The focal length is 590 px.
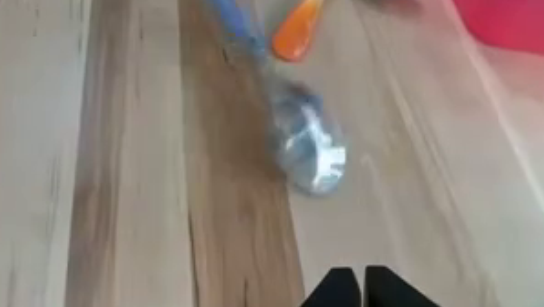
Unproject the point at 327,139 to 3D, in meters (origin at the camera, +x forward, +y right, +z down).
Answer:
(0.271, 0.026, -0.006)

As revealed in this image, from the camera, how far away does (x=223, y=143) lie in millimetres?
271

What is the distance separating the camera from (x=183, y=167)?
256 mm

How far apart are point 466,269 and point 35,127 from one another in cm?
19.4

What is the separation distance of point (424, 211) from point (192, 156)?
0.110 meters

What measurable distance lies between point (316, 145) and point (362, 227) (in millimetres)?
42

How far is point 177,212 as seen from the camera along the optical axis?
0.787 feet

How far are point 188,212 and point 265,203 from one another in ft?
0.109

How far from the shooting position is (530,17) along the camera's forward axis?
365mm

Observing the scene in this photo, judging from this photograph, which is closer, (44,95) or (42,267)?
(42,267)

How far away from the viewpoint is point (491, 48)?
380mm

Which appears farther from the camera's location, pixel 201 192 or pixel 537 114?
pixel 537 114

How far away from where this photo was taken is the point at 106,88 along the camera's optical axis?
0.275 m

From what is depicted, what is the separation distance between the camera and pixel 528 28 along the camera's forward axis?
373 millimetres

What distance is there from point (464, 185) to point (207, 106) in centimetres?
13.2

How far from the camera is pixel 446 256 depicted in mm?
258

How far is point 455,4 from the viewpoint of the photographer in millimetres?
402

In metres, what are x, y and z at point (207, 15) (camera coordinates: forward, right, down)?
(0.327, -0.034, -0.074)

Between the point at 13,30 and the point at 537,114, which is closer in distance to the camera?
the point at 13,30

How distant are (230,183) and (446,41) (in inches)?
7.53

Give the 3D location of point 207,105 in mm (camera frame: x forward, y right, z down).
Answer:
(284, -30, -22)

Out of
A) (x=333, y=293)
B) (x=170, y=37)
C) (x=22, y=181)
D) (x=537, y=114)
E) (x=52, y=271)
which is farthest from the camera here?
(x=537, y=114)

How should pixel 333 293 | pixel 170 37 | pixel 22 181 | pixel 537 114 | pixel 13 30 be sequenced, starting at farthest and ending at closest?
pixel 537 114 → pixel 170 37 → pixel 13 30 → pixel 22 181 → pixel 333 293
